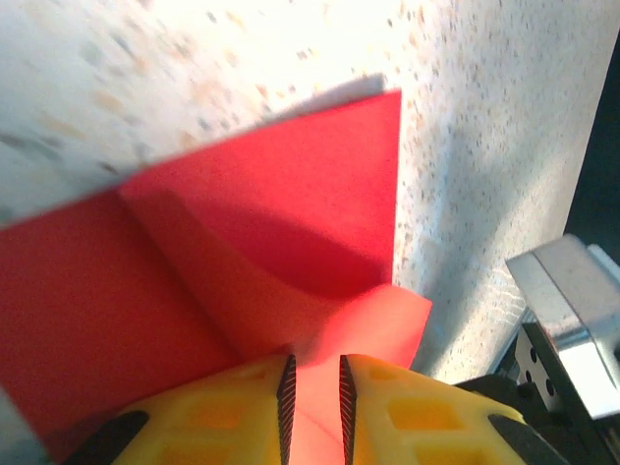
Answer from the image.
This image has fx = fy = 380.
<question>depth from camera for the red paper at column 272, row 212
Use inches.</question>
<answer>3.1 in</answer>
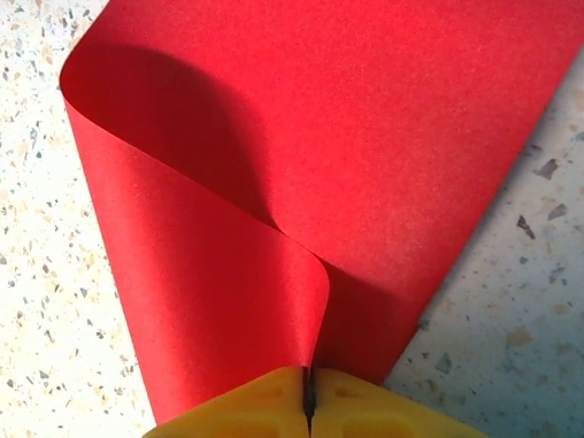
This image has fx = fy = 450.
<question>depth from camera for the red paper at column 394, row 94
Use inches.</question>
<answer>3.2 in</answer>
